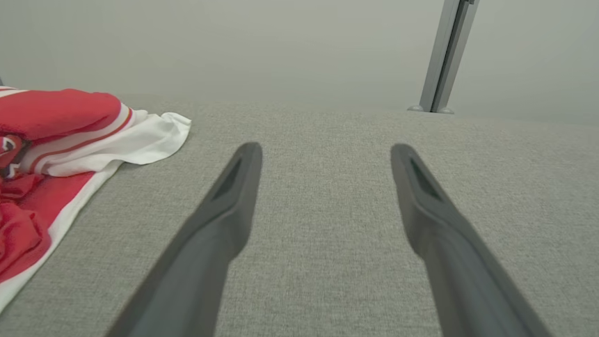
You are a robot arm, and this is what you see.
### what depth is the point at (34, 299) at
9 in, roughly.

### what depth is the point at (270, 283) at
9 in, roughly.

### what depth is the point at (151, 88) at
30 in, roughly.

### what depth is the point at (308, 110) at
17 in, roughly.

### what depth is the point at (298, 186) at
12 in, roughly.

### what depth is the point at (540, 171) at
12 in, roughly.

